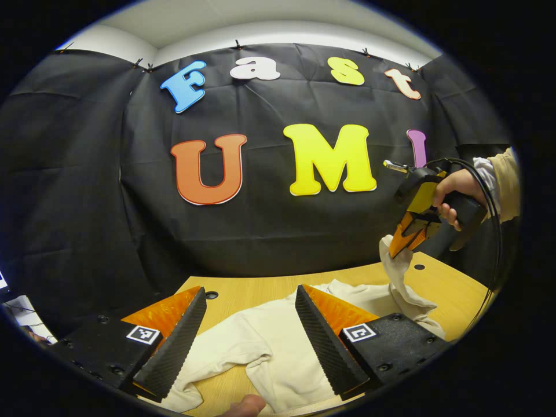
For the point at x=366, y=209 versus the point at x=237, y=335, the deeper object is the point at x=366, y=209.
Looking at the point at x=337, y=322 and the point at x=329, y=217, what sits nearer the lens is the point at x=337, y=322.
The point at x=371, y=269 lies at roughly 26.3 in from the camera.
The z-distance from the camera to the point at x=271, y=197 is 25.8 in.
